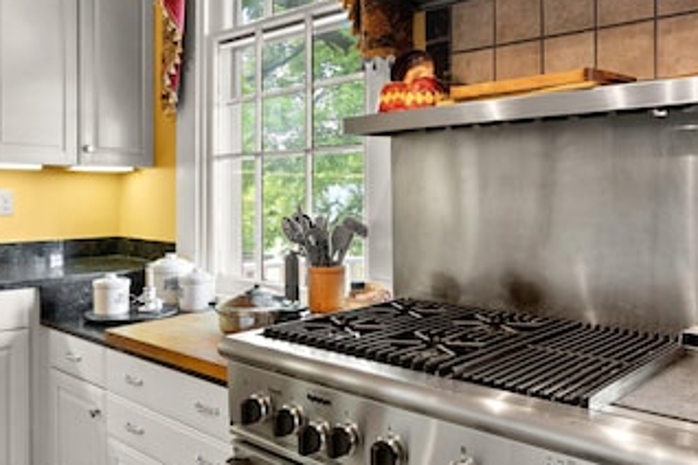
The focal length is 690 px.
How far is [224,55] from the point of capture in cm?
303

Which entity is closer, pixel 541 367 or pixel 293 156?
pixel 541 367

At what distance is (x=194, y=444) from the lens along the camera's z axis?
1933 millimetres

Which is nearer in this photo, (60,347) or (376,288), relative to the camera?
(376,288)

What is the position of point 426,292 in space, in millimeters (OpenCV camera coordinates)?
(215, 163, 1872)

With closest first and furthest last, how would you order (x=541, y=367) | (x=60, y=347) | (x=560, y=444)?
(x=560, y=444) < (x=541, y=367) < (x=60, y=347)

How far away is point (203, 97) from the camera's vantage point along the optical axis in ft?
9.97

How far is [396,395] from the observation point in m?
1.13

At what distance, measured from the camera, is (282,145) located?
2.79 meters

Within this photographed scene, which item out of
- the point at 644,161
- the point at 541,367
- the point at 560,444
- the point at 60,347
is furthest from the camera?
the point at 60,347

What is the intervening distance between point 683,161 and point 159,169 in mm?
2518

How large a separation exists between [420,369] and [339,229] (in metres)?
0.90

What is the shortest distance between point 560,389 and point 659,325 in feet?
1.77

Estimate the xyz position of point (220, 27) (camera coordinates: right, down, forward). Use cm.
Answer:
(-56, -90, 301)

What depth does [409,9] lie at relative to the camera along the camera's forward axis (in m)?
1.98

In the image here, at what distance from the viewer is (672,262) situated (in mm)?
1414

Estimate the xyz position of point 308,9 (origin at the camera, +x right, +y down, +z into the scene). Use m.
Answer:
(-0.15, -0.85, 2.59)

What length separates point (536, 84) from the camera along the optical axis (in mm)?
1391

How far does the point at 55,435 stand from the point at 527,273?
1.94 meters

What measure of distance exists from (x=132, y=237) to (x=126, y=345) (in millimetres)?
1497

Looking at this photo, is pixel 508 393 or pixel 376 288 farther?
pixel 376 288

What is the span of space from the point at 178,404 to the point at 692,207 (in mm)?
1422

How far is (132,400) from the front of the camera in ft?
7.11
